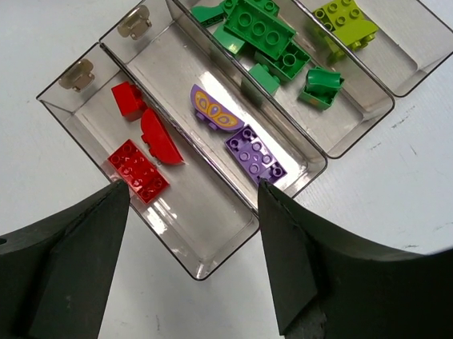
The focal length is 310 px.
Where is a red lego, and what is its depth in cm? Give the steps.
Pixel: (156, 137)
Opposite edges: (143, 114), (171, 164)
Size in pixels = √((171 - 143)² + (164 - 114)²) = 57 px
Physical size ≈ 5.7 cm
Depth = focal length · physical size / size in pixels = 310 · 5.7 / 57 = 31.0 cm
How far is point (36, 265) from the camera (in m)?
0.070
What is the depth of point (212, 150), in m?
0.337
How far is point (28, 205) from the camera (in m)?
0.347
